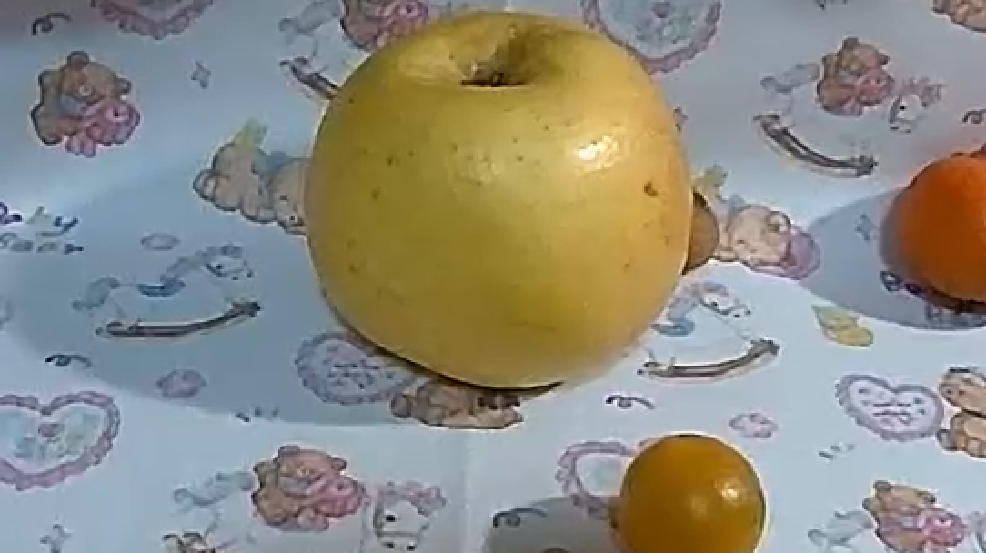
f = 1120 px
If you ran np.fliplr on the photo, which side would the small yellow fruit at [692, 508] appear on, left or right?
(a) right
(b) left
(b)

If the camera pans left, will the small yellow fruit at [692, 508] drift toward the middle of the frame?
(a) no
(b) yes
(a)

